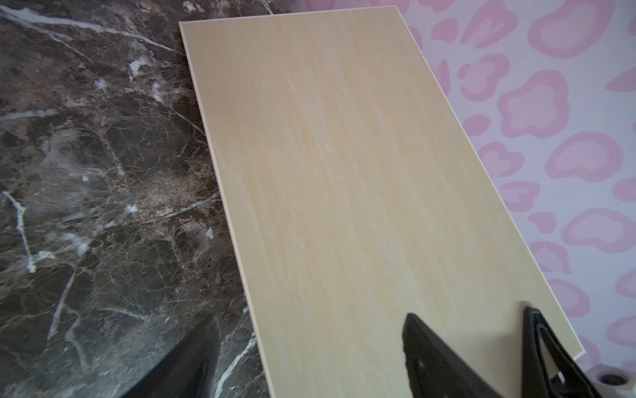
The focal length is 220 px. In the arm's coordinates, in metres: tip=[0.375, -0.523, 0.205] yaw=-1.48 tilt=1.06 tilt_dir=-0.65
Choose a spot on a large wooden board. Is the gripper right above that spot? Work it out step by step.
Large wooden board: pixel (372, 227)
Spot straight below the gripper: (160, 286)
Offset right in the image ~ 0.142 m
Offset up in the image ~ 0.053 m
Image right, in the arm's axes = (cos(yaw), sin(yaw)) = (cos(-1.48), sin(-1.48)) = (0.091, -0.996)
Image up, in the arm's axes = (-sin(yaw), cos(yaw)) = (0.996, 0.091)
Move = offset right * image right + offset up * image up = 0.142 * (0.091, -0.996) + 0.053 * (0.996, 0.091) = (0.066, -0.137) m
New position = tip + move = (0.375, -0.523) + (0.066, -0.137) = (0.441, -0.660) m
Distance to move = sqrt(0.066**2 + (-0.137)**2) = 0.152 m
Lined up (within 0.02 m)? 0.152 >= 0.02, so no
